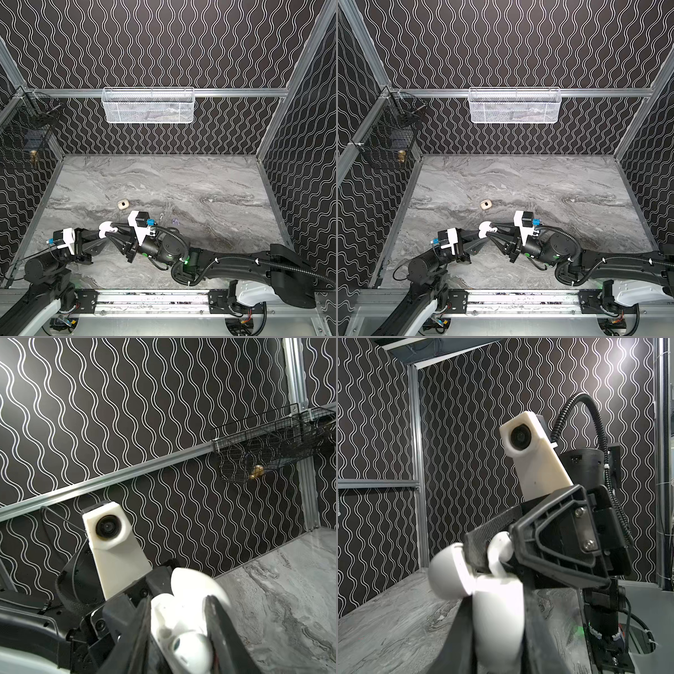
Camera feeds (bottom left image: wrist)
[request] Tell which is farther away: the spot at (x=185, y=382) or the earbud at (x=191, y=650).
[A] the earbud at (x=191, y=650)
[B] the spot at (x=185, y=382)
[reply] B
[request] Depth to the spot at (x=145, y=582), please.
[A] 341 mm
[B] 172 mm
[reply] B
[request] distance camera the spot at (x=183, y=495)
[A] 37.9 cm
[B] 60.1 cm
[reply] B
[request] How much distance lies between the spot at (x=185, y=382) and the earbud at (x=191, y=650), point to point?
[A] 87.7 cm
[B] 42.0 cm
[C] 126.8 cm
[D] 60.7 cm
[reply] D
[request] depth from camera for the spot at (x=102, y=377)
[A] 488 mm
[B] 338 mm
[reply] A
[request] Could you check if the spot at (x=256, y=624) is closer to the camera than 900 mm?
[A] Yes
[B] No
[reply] A
